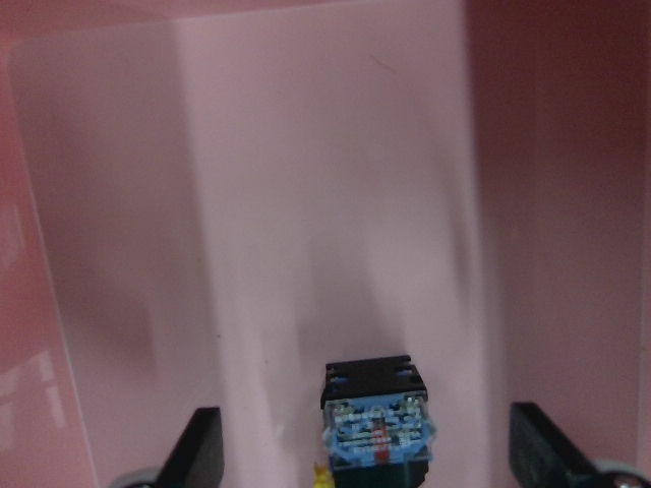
The point at column 242, row 148 to the point at column 160, row 42, how far (mm)?
44mm.
How far is the point at column 6, row 299 from me, looking through this camera (mm)?
171mm.
What's the camera depth reading for the point at column 160, row 42 (mm)?
157mm.
